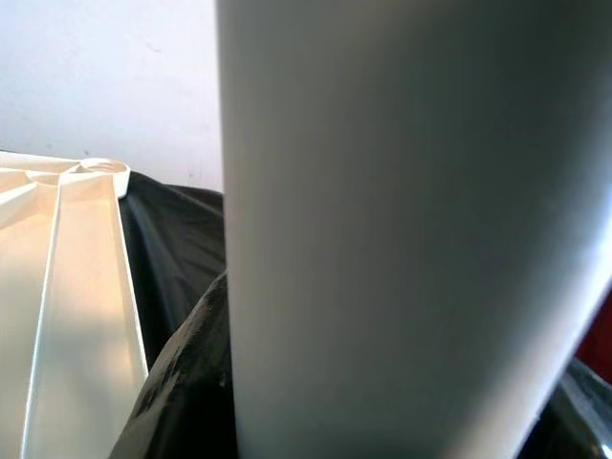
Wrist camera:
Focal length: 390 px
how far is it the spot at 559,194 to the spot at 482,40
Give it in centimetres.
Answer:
~2.1 cm
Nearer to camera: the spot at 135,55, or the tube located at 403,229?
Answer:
The tube located at 403,229
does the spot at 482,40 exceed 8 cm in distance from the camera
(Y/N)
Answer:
N
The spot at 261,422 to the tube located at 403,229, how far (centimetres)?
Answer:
~3.8 cm
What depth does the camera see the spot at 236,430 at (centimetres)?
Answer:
~6.5 cm
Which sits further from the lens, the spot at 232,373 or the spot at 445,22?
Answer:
The spot at 232,373
